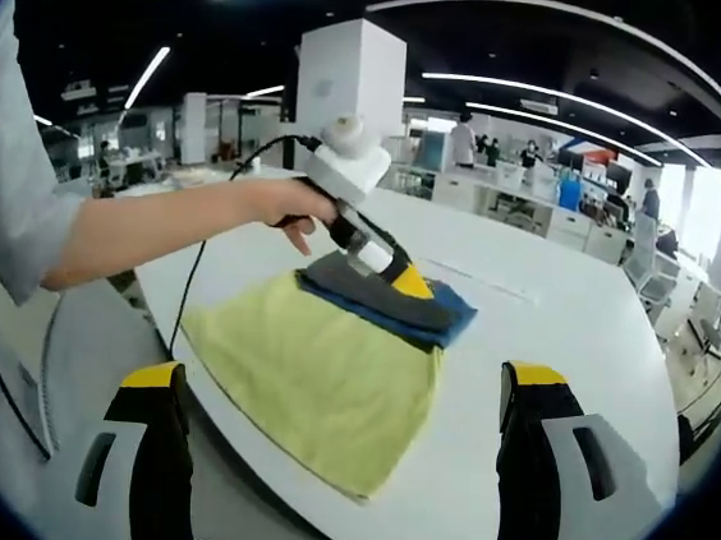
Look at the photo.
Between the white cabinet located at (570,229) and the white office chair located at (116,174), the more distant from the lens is the white office chair.
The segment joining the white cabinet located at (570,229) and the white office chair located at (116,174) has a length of 648.0 cm.
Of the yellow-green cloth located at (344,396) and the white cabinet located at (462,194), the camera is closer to the yellow-green cloth.
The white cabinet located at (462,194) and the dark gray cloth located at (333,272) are 219.4 cm apart.
